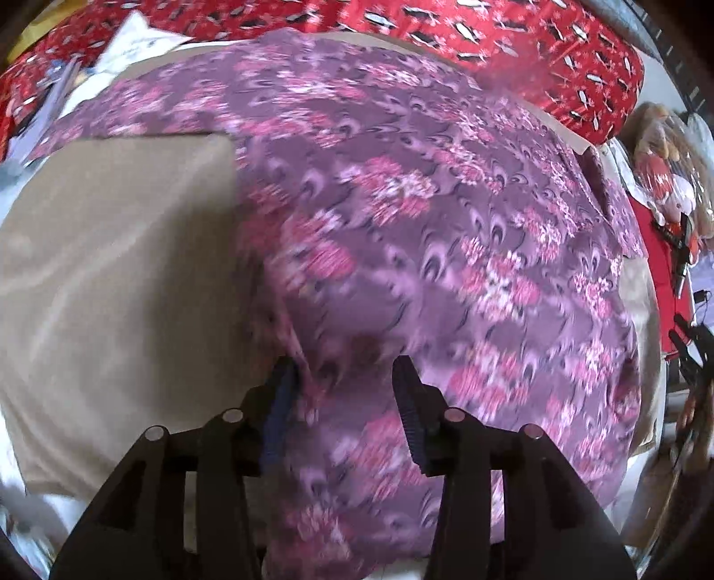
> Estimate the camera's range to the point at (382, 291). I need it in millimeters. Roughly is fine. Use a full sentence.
The point at (382, 291) has a depth from the camera of 154 millimetres.
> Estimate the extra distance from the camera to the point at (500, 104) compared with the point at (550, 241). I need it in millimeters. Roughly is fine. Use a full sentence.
The extra depth of the point at (500, 104) over the point at (550, 241) is 64 millimetres.
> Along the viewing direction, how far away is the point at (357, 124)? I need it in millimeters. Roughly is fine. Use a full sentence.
The point at (357, 124) has a depth from the camera of 190 millimetres.
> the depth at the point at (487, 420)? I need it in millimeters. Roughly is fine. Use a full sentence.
Relative to the camera, the point at (487, 420) sits at a depth of 141 millimetres.
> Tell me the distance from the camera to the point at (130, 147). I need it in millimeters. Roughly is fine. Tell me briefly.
The point at (130, 147) is at a depth of 156 millimetres.
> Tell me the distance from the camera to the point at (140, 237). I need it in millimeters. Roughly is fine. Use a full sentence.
Relative to the camera, the point at (140, 237) sits at a depth of 140 millimetres.
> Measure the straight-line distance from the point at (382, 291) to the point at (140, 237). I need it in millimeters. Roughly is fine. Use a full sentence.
Between the point at (382, 291) and the point at (140, 237), the distance is 158 millimetres.
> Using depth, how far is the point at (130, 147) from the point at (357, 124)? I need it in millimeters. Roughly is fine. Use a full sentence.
Measured in 3D, the distance from the point at (130, 147) to the point at (357, 124) is 196 millimetres.
